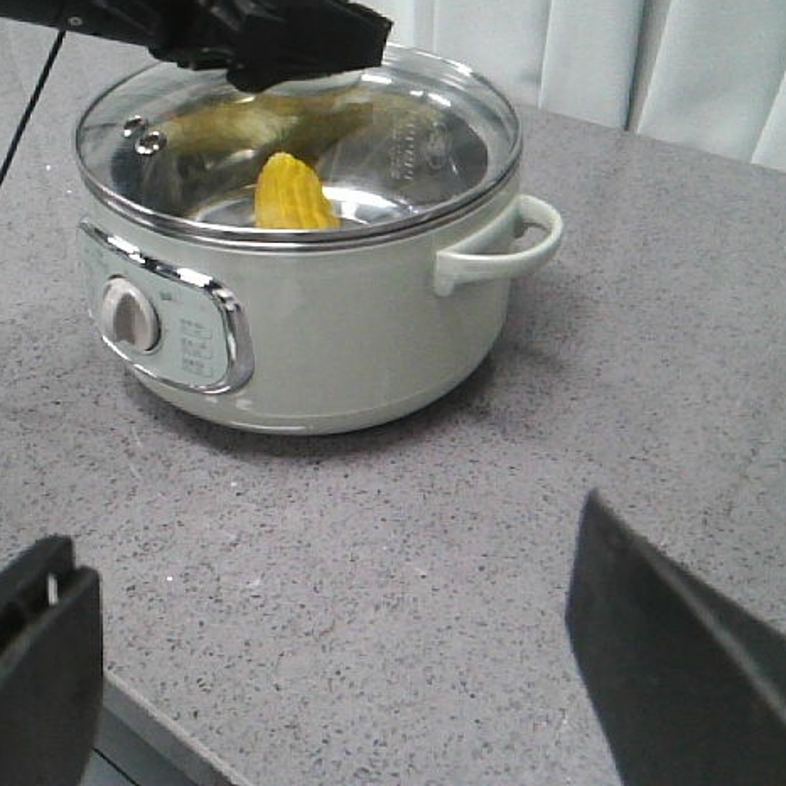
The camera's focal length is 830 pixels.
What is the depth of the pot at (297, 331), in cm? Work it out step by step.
Real span ≈ 24.1 cm
Edge pixels: (81, 260), (560, 225)
Span in the image = √((560 − 81)² + (260 − 225)²) = 480 px
Distance = focal length × real span / span in the image = 830 × 24.1 / 480 = 41.7 cm
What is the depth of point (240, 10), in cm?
37.6
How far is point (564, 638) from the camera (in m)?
0.367
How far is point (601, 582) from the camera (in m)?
0.103
